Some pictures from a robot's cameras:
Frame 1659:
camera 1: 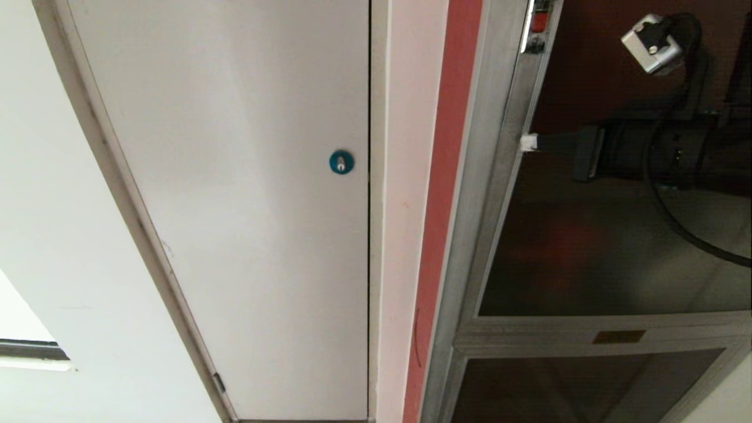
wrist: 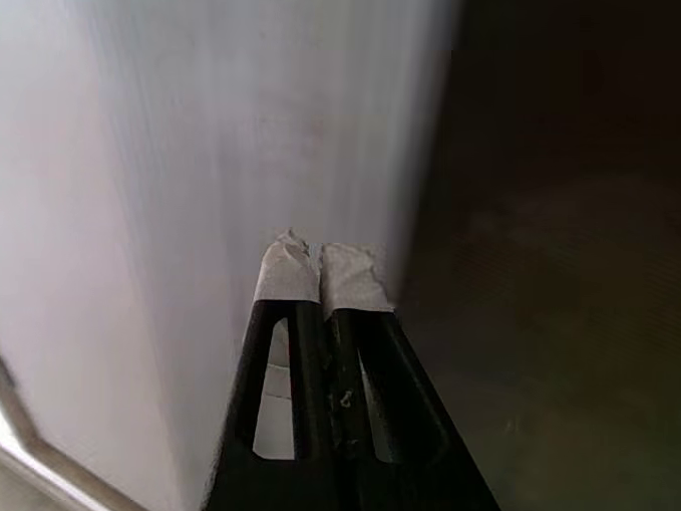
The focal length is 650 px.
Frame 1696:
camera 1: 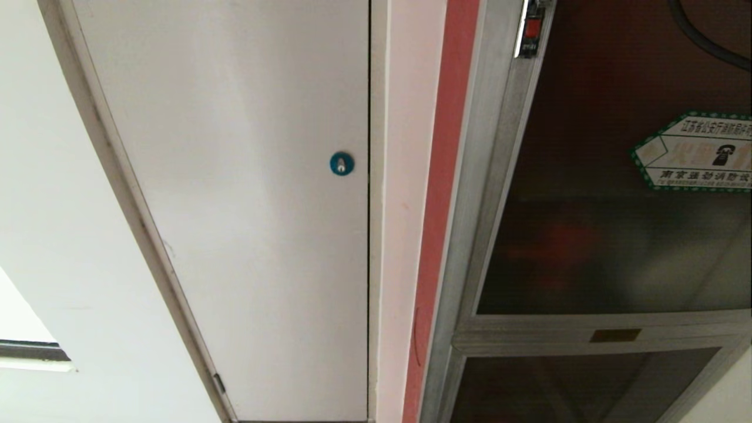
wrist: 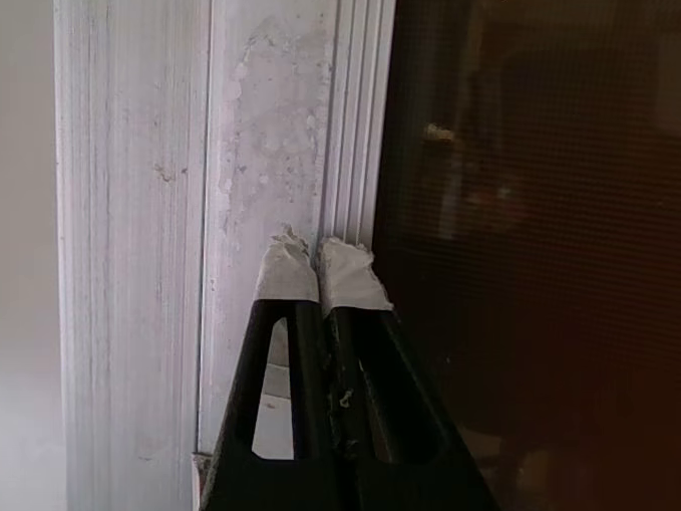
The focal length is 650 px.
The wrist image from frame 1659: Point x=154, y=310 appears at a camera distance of 23.7 inches.
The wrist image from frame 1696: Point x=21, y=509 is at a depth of 16.8 inches.
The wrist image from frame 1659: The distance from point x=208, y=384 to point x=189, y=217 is 8.8 inches.
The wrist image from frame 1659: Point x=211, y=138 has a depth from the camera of 16.7 inches.
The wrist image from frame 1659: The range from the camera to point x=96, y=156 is 19.5 inches.
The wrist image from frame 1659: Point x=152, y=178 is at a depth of 19.0 inches.
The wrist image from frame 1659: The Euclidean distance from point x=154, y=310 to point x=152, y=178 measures 6.6 inches.
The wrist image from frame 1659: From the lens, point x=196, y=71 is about 15.6 inches away.
